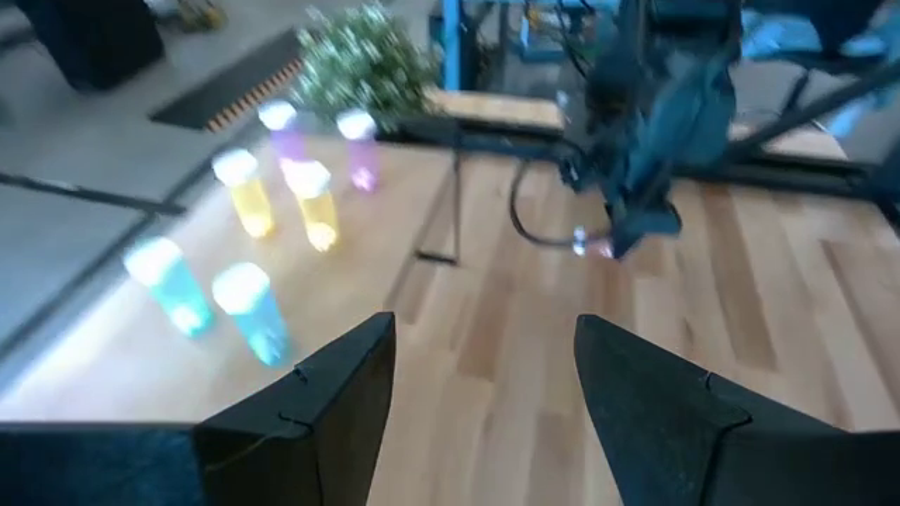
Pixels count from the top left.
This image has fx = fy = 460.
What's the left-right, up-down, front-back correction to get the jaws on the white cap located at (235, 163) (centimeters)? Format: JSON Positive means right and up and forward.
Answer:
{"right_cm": -16.4, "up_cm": 0.8, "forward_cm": 22.6}
